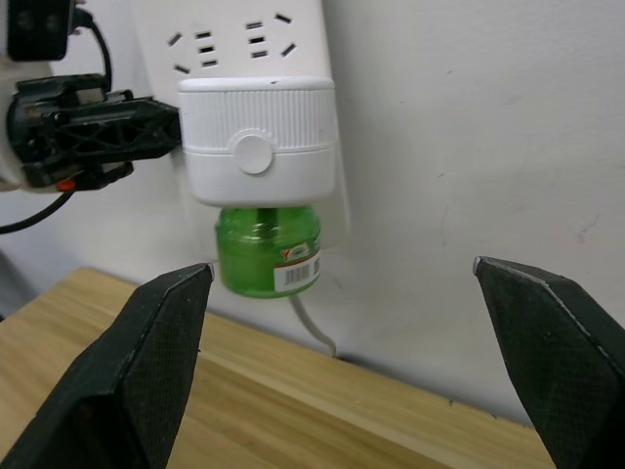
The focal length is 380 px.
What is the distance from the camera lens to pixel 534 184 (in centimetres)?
21.0

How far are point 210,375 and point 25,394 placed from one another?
0.21 m

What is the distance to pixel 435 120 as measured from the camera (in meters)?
0.21

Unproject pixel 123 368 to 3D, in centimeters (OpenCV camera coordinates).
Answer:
(-2.9, 2.1, 6.0)

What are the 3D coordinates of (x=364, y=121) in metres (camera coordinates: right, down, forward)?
(0.032, -0.068, 0.228)

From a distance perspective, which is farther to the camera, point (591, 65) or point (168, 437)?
point (591, 65)

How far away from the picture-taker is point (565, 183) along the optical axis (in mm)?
203

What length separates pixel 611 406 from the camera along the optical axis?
58 mm

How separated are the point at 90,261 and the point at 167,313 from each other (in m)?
0.56

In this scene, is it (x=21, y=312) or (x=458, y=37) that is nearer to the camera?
(x=458, y=37)

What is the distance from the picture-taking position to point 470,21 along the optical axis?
7.00 inches

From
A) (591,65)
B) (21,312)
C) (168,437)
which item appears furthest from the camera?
(21,312)

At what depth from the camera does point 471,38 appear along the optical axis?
0.18 metres

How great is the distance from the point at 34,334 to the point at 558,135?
0.58 metres

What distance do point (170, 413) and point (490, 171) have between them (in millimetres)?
205

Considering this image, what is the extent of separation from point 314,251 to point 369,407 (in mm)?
239

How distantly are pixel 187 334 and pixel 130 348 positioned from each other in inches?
0.79

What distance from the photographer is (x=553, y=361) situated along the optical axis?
0.230ft

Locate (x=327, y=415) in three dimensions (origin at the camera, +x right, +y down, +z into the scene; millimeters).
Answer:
(15, 159, 334)

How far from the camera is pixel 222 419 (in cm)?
34.2

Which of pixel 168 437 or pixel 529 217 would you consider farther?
pixel 529 217

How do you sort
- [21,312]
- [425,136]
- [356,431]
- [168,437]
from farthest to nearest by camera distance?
[21,312] → [356,431] → [425,136] → [168,437]

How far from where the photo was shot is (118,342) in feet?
0.21
